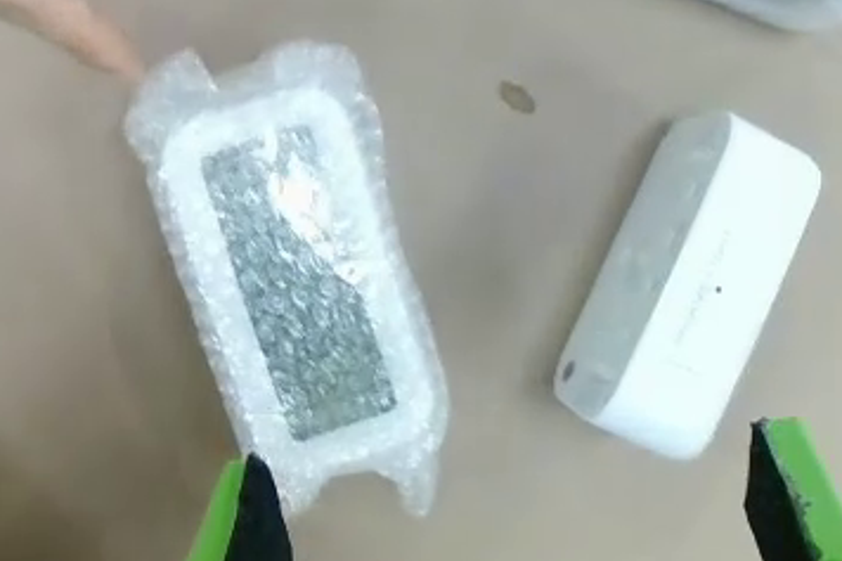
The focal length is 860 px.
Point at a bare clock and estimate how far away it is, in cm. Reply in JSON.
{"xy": [691, 280], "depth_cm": 31.5}
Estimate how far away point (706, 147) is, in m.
0.335
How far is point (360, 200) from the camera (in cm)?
30.3
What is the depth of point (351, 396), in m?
0.306
